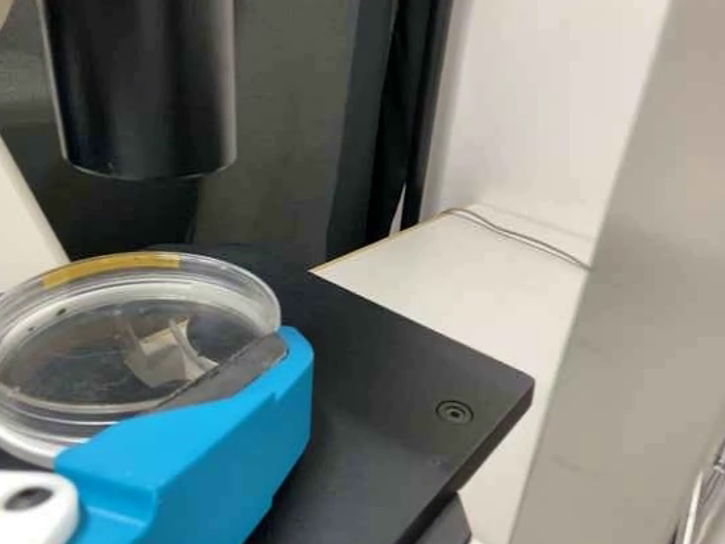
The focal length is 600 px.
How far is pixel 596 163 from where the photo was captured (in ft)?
2.392

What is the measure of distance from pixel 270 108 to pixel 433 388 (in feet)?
2.142

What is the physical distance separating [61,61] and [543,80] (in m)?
0.715

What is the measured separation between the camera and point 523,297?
2.066ft

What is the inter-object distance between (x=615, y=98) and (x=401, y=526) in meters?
0.667

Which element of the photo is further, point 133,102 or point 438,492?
point 438,492

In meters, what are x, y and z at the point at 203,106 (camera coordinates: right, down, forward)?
(-0.039, -0.040, 0.147)

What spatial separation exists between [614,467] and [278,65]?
2.474 feet

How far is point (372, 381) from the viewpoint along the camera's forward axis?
20.7cm

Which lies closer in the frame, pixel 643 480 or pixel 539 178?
pixel 643 480

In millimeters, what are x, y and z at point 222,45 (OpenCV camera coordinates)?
(-34, -54, 146)

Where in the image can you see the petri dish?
[89, 344]

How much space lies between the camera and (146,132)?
143 mm

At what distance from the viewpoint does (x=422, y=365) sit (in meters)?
0.218

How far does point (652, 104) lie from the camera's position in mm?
72

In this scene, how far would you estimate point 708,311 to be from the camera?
0.075 meters

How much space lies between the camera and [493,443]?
196mm

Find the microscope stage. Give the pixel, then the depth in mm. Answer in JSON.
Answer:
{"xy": [375, 402], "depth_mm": 198}
